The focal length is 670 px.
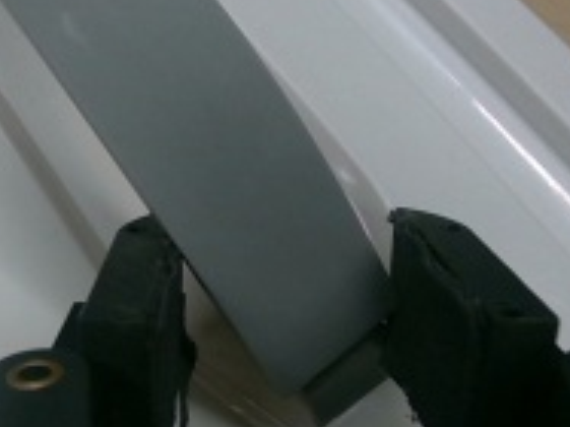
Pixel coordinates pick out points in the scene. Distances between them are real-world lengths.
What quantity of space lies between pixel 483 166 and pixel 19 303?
0.201m

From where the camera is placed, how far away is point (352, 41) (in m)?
0.321

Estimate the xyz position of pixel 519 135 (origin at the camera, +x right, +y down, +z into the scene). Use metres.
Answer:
(0.106, -0.035, 0.311)

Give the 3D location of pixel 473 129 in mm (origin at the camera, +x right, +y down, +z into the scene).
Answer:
(84, -38, 307)

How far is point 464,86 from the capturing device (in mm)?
319

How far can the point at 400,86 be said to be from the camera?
312 mm

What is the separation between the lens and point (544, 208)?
0.951 feet

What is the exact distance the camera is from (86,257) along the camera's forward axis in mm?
253

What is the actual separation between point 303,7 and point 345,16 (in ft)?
0.070

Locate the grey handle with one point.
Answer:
(187,141)

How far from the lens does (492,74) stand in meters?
0.321

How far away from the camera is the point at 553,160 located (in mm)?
308

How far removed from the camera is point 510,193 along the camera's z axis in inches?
11.45
